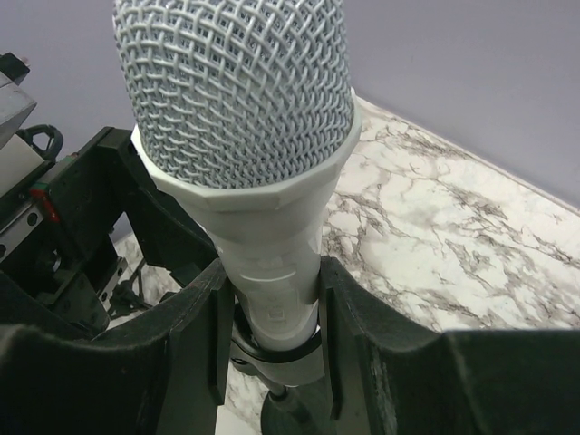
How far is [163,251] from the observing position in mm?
234

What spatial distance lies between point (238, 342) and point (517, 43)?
1.724 feet

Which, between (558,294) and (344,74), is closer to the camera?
(344,74)

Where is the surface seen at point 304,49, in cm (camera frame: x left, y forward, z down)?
(-0.2, 6.1, -3.0)

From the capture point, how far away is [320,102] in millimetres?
67

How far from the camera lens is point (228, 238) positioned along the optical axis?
9.0 centimetres

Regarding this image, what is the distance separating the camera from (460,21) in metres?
0.504

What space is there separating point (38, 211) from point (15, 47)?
1.437ft

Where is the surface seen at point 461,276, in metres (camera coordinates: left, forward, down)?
(-0.239, 0.499, 0.081)

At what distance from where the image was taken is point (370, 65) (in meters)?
0.718

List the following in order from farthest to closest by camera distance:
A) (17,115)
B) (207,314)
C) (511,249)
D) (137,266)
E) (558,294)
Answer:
1. (137,266)
2. (511,249)
3. (558,294)
4. (17,115)
5. (207,314)

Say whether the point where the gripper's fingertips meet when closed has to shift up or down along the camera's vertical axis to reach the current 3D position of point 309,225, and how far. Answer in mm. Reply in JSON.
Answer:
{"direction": "up", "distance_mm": 18}

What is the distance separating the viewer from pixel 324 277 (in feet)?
0.380

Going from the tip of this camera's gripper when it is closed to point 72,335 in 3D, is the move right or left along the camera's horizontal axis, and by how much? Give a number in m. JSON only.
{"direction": "left", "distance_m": 0.092}

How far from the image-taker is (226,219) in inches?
3.15

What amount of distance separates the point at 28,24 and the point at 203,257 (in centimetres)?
45.5

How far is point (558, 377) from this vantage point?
3.1cm

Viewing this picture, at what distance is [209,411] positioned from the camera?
0.093 metres

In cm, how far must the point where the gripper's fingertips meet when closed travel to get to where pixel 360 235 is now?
44.0

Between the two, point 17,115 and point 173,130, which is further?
point 17,115

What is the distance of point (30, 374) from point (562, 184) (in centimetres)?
65.9

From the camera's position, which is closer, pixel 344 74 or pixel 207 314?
pixel 344 74

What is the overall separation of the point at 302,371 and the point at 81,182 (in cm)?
14.5

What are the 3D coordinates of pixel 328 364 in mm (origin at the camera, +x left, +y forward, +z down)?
(-11, 106, 43)

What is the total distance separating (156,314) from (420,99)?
68.1 cm

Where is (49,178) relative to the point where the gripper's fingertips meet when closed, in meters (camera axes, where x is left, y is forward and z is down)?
(0.109, 0.017, -0.039)

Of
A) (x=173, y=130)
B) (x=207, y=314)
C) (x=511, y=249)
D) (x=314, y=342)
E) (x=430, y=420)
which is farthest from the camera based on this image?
(x=511, y=249)
